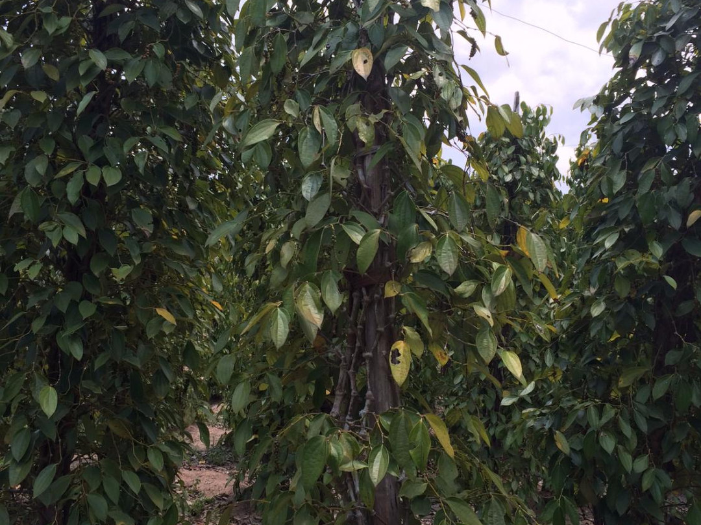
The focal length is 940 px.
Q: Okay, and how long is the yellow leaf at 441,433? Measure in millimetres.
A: Looks like 117 mm.
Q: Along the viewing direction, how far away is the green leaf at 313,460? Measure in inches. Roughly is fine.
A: Looks like 85 in.
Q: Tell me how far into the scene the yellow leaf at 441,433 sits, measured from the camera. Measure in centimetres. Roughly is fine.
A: I'd say 226 cm.
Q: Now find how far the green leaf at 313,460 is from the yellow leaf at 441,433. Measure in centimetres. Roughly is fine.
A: About 32 cm, straight-line.
